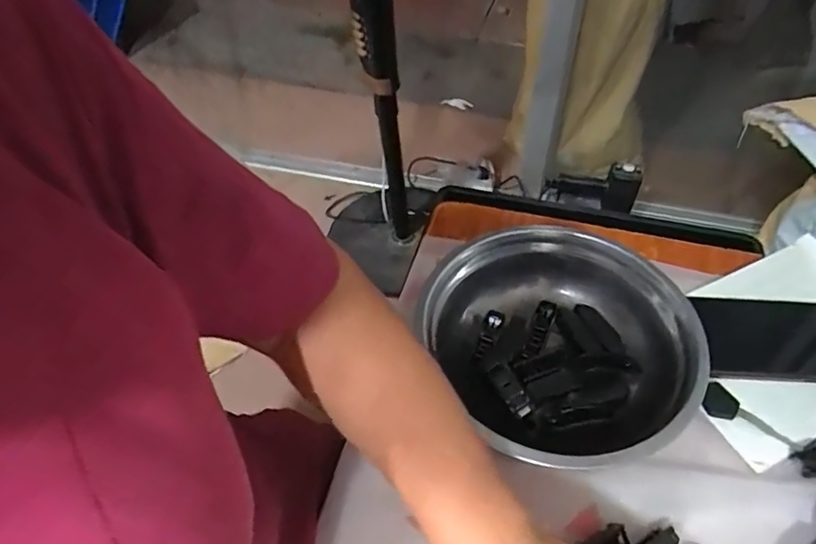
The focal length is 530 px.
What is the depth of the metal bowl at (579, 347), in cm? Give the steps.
Edges: (416, 335), (706, 335)
Physical span ~ 22.1 cm
Span in pixels = 706 - 416 = 290 px
Distance = focal length * physical span / span in pixels = 530 * 22.1 / 290 = 40.4 cm
